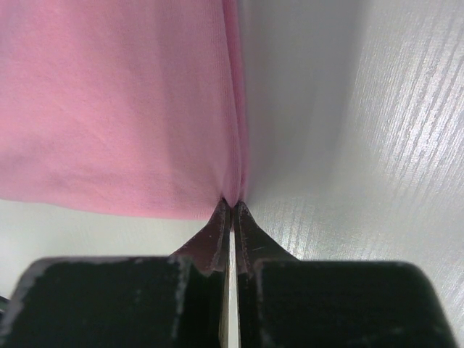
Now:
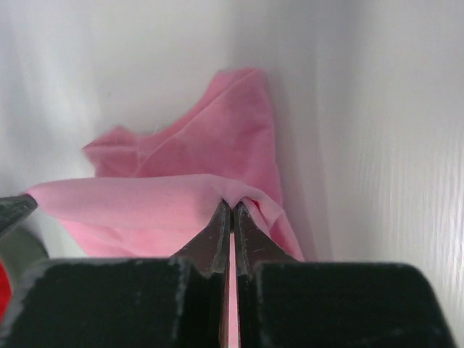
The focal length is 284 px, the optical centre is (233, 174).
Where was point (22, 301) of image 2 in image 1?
on the gripper
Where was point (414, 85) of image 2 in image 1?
out of view
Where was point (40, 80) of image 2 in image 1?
out of view
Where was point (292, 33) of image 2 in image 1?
out of view
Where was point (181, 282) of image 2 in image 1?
on the gripper
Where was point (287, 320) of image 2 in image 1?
on the gripper
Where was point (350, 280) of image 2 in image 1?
on the gripper
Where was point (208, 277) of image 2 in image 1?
on the gripper
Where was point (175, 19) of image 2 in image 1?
out of view
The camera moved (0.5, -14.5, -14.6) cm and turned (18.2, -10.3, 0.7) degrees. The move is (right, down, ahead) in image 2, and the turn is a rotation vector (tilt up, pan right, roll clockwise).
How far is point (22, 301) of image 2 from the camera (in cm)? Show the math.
In image 1: it moves with the camera, so can't triangulate
Depth ≈ 3.1 cm
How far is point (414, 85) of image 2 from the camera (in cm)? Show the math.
In image 1: out of view, so can't triangulate
Depth ≈ 17.4 cm
